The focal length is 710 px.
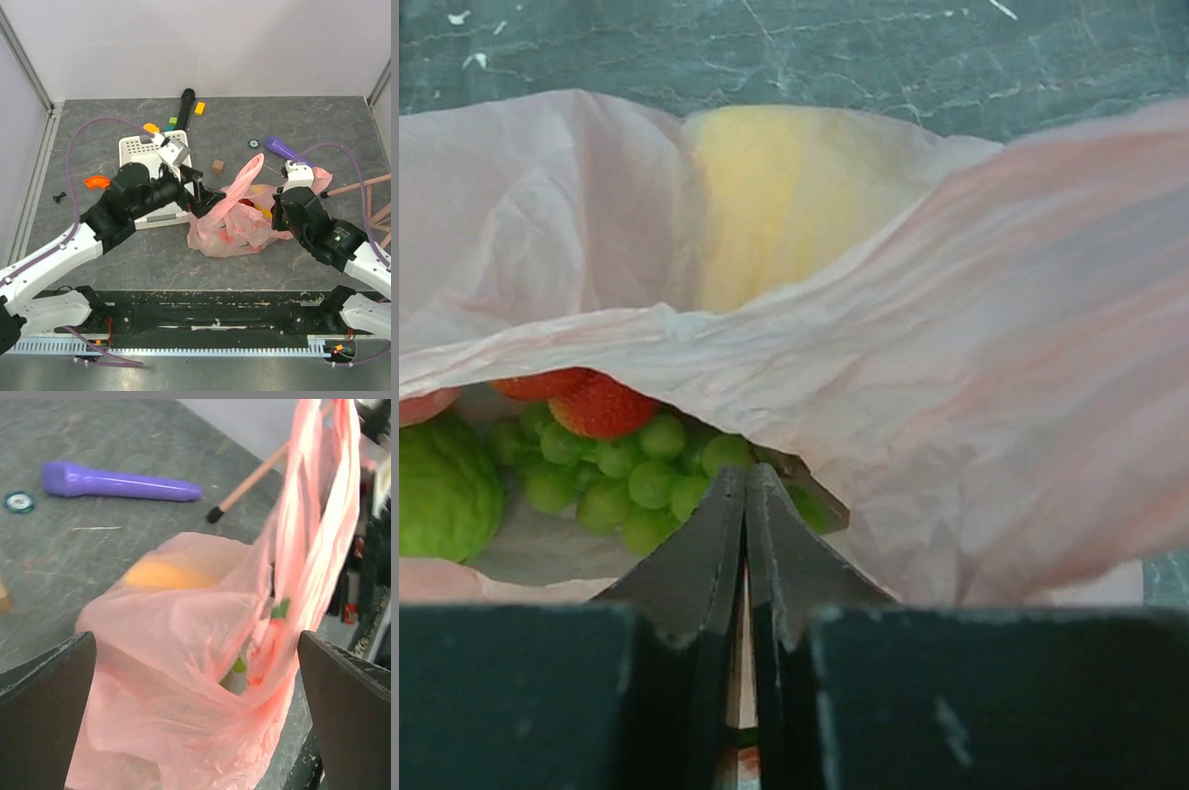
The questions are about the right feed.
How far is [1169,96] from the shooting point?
0.30 metres

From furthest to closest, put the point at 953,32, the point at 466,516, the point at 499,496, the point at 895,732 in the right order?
the point at 953,32 > the point at 499,496 > the point at 466,516 > the point at 895,732

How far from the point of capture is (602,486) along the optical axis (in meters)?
0.28

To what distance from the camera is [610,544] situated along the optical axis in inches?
10.85

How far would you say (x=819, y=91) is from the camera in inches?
12.17

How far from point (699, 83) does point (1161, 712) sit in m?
0.33

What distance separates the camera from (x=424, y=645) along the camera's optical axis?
0.03 metres

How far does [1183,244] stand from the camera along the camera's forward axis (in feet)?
0.67

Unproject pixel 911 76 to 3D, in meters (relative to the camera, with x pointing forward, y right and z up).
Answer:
(0.307, 0.050, 0.136)

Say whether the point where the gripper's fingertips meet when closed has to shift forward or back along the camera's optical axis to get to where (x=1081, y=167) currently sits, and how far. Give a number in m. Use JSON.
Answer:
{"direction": "forward", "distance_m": 0.054}

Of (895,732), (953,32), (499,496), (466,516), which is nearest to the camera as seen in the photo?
(895,732)

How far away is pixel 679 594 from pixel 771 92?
27.8 centimetres

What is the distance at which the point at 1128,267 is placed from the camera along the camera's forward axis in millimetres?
201

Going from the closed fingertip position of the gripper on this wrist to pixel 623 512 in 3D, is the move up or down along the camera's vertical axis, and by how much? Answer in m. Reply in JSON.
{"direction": "down", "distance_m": 0.028}

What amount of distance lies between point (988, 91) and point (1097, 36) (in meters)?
0.05

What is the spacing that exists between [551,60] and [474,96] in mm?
40

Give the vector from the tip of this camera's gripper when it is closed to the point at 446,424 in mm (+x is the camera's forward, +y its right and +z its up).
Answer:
(104, -118, 7)

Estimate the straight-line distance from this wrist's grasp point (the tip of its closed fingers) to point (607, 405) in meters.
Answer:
0.12

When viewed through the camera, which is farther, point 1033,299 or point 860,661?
point 1033,299

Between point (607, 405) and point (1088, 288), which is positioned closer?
point (1088, 288)

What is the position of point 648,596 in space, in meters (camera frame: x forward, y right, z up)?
(0.080, -0.017, -0.023)

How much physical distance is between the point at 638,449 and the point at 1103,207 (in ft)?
0.58

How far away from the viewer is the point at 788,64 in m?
0.31

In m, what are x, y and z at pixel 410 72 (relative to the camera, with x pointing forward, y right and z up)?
(0.325, -0.183, 0.153)

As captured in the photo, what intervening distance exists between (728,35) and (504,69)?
106 mm

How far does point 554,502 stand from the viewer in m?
0.28

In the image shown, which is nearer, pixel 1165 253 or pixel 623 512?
pixel 1165 253
